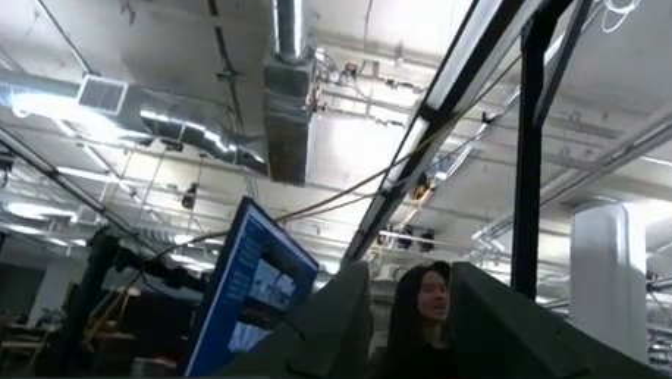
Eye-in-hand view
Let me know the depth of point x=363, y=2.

Roughly 2.55 metres.

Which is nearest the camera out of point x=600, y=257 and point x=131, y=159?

It's point x=600, y=257.

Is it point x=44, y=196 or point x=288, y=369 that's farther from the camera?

Point x=44, y=196 is farther.

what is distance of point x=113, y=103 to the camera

Its depth is about 3.54 metres.

